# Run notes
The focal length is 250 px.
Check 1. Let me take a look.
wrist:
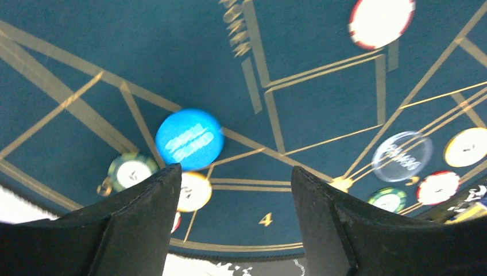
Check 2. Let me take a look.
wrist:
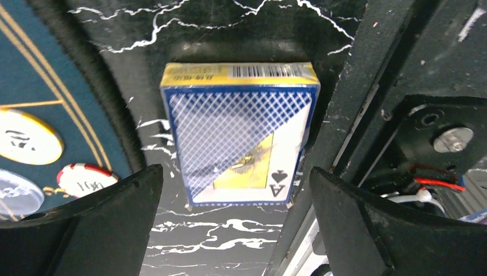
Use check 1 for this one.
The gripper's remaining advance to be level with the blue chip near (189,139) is 4.1 centimetres.
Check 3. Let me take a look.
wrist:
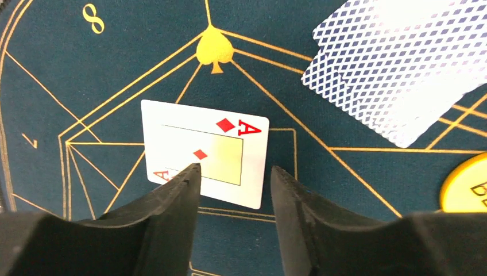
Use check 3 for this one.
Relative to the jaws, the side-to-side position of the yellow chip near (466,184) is 10.7 centimetres to the right.
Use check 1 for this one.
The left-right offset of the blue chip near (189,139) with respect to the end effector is 3.5 centimetres to the left.
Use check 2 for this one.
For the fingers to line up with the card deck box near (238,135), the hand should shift 0.2 centimetres to the right.
